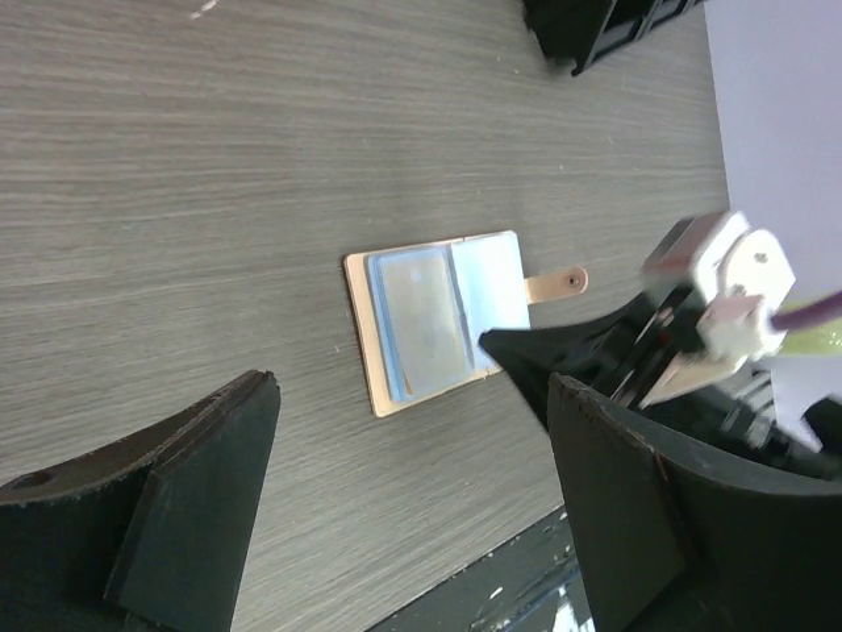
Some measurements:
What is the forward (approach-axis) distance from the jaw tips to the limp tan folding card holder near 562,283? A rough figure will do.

around 20 cm

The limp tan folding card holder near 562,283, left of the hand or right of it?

right

